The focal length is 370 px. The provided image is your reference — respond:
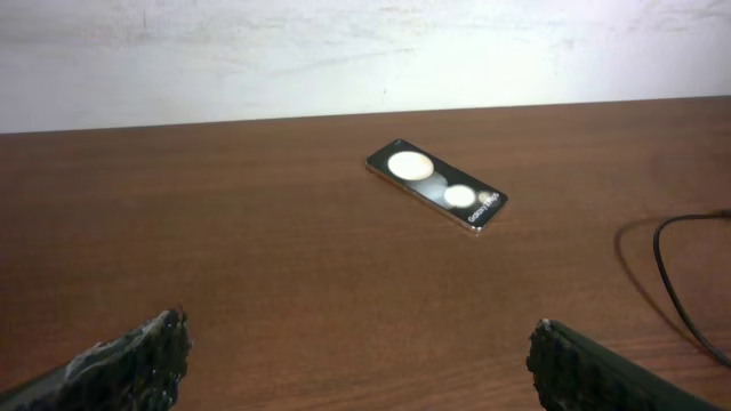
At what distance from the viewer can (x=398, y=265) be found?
361 millimetres

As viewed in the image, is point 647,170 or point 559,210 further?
point 647,170

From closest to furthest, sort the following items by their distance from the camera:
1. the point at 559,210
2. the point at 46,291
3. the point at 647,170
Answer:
1. the point at 46,291
2. the point at 559,210
3. the point at 647,170

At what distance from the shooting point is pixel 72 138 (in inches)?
19.48

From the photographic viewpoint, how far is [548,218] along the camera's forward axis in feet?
1.346

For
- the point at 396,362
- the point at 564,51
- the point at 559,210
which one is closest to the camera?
the point at 396,362

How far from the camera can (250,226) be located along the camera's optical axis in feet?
1.286

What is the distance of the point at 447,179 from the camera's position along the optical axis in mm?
442

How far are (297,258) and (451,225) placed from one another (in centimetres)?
16.6

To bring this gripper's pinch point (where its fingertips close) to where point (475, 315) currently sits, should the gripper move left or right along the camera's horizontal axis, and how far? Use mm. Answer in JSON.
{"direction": "right", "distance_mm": 97}

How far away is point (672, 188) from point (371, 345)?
0.424 m

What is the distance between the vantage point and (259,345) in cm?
30.0

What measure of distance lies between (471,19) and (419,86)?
0.352 ft

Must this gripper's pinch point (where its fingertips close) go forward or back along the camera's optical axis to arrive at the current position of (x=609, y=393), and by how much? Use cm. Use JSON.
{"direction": "back", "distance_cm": 2.5}

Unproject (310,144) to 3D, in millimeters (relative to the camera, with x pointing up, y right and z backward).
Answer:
(83, -76, -497)

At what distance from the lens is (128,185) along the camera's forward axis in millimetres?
433

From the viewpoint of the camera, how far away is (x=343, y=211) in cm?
41.0

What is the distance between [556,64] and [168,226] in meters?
0.563

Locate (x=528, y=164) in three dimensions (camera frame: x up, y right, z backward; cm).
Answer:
(5.3, 20.9, -47.9)

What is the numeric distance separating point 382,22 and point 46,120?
46.7cm

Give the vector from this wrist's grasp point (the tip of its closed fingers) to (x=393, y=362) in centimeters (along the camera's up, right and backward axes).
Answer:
(-9.0, 2.2, -19.8)

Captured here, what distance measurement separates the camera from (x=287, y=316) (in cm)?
31.9

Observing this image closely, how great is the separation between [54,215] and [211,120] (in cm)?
22.0

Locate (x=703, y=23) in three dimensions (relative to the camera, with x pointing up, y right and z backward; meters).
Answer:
(0.263, 0.483, -0.528)

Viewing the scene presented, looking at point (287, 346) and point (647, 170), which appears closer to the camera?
point (287, 346)

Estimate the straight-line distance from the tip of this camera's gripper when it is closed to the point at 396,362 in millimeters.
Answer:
219
